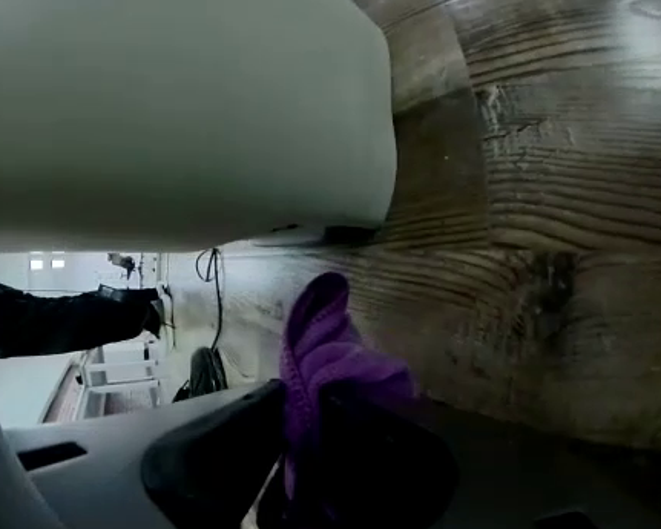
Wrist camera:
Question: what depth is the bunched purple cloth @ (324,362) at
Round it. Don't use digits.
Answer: eleven centimetres

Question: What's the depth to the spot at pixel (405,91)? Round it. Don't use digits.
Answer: fifteen centimetres

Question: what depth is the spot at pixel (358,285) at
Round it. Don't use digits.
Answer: seventeen centimetres

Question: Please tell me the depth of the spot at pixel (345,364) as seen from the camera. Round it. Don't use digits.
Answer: ten centimetres

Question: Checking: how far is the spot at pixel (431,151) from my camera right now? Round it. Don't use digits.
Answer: fourteen centimetres

